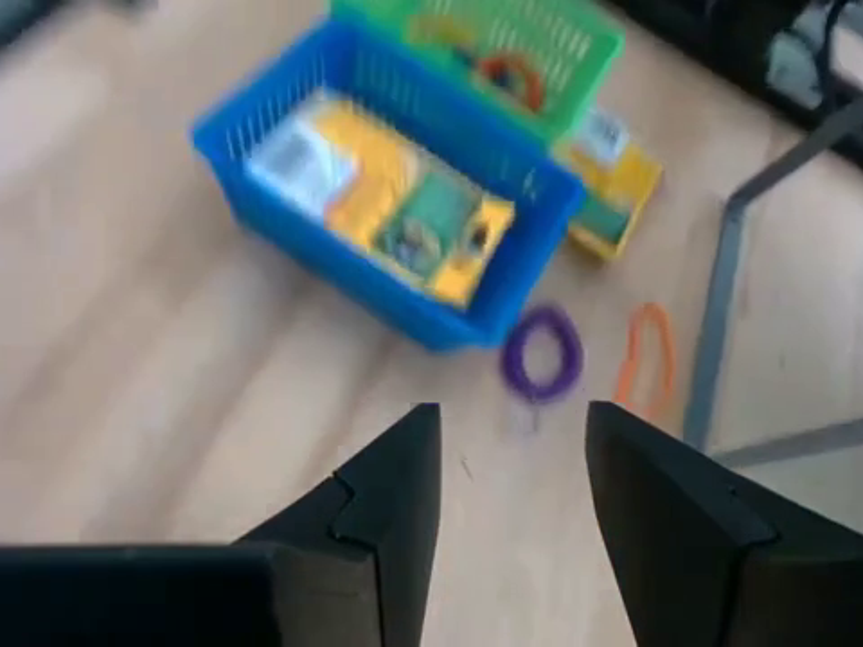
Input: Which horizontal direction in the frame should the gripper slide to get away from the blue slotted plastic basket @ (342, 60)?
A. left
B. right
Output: B.
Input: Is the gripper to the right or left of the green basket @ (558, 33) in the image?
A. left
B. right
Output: A.
